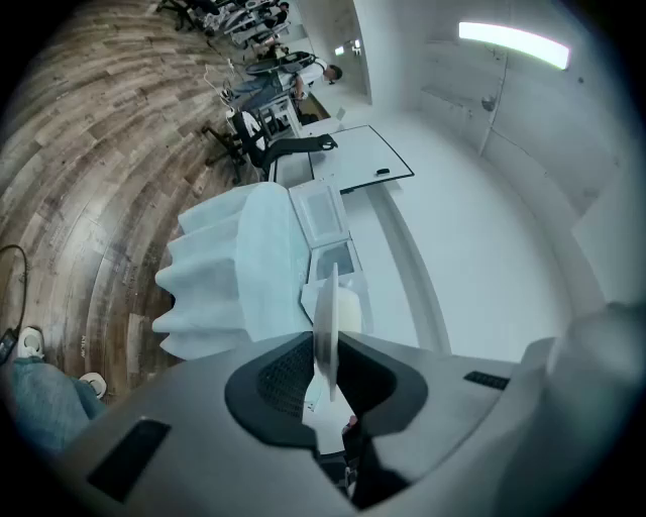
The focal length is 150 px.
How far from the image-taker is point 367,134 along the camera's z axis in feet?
5.215

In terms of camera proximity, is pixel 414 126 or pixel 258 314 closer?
pixel 258 314

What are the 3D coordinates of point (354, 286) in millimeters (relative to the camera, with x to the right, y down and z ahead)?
(107, 97, 508)

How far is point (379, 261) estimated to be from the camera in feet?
4.085

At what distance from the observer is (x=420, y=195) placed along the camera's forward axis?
123.1cm

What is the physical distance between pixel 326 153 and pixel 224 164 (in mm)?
1137

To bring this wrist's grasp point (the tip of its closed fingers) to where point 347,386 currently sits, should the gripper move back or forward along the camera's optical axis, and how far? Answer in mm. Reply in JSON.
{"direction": "back", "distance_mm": 28}

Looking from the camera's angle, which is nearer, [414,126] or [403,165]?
[403,165]

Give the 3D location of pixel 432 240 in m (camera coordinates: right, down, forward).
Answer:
(0.849, -0.133, 1.036)

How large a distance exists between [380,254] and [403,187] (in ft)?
2.389

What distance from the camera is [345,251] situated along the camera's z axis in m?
0.896

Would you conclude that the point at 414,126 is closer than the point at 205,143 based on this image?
No

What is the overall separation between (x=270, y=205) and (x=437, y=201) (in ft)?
4.708

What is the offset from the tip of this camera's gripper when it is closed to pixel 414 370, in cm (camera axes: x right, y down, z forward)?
(3.2, -0.4, -5.8)

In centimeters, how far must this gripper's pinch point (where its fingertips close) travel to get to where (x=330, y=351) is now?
2.0

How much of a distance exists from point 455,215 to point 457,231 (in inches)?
6.87

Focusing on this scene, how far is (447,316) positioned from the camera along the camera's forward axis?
0.801 m

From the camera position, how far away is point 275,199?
1.897 feet

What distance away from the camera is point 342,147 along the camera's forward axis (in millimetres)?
1559

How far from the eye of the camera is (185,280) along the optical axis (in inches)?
11.20

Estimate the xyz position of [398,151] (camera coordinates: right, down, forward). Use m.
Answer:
(0.930, -1.319, 1.559)

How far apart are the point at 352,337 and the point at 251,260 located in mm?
328

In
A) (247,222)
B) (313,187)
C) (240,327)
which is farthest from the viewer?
(313,187)

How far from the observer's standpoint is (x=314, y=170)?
4.865 ft

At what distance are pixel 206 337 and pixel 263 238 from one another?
29.6 cm

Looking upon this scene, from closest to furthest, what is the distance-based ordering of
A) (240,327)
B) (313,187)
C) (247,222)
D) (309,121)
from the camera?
(240,327), (247,222), (313,187), (309,121)

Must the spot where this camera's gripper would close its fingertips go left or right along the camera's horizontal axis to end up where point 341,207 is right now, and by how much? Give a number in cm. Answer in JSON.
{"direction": "right", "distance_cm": 8.9}
